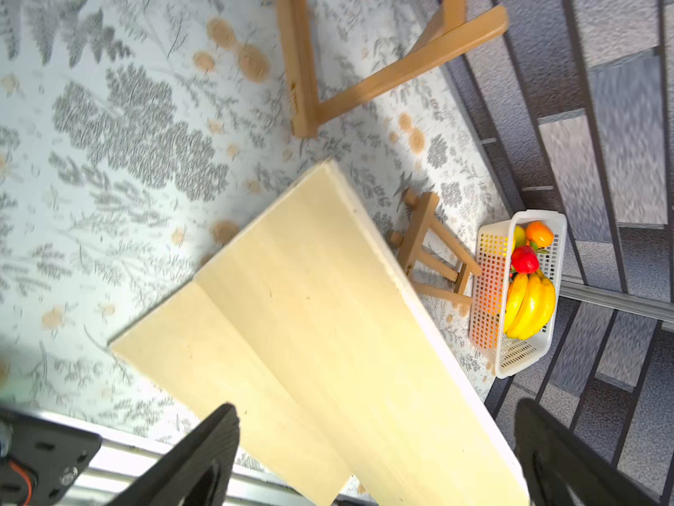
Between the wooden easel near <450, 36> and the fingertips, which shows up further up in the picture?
The wooden easel near <450, 36>
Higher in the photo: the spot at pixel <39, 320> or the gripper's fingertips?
The spot at pixel <39, 320>
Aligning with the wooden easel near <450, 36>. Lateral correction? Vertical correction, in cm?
Right: 7.5 cm; up: 13.7 cm
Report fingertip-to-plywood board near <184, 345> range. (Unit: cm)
About 35.2 cm
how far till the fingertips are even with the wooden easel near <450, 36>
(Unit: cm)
About 26.7 cm
